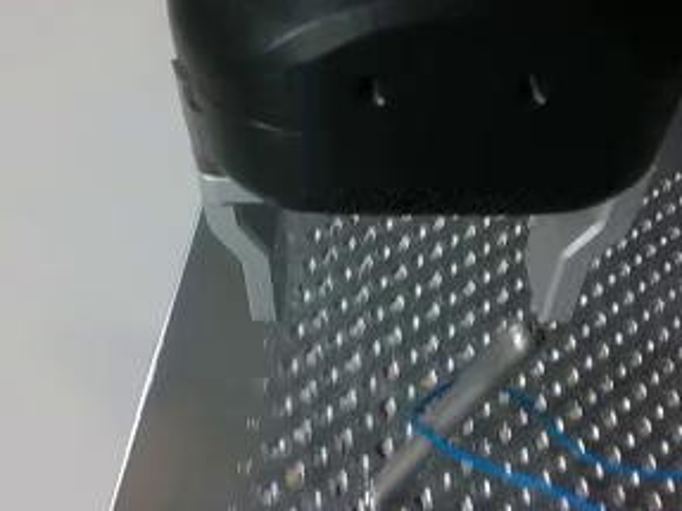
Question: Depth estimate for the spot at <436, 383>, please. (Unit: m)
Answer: It's roughly 0.366 metres from the lens.

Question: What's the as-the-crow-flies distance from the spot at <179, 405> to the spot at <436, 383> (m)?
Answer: roughly 0.127 metres

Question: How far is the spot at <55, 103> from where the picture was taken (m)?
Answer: 0.417 metres or so.

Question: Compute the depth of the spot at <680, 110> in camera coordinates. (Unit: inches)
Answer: Roughly 21.2 inches.

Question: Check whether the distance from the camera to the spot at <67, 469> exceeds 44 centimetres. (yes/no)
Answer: no

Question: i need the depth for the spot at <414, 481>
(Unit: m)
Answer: Roughly 0.336 metres.

